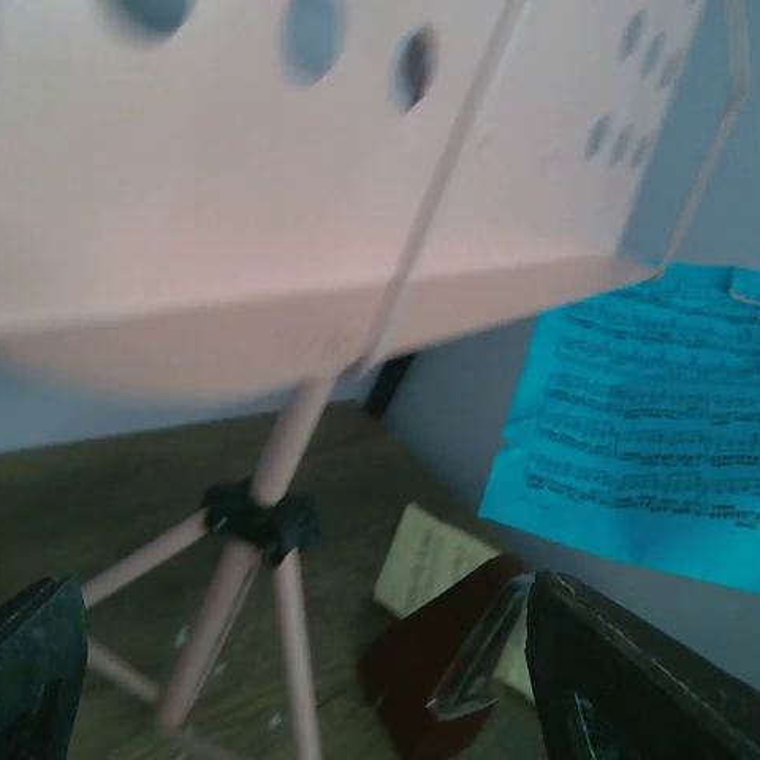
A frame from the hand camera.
**20 in forward along the gripper axis — would that still leave it short of the stand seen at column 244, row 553?
(1) Yes (2) No**
(2) No

**can u tell if the stand is left or right of gripper
(1) right (2) left**
(2) left

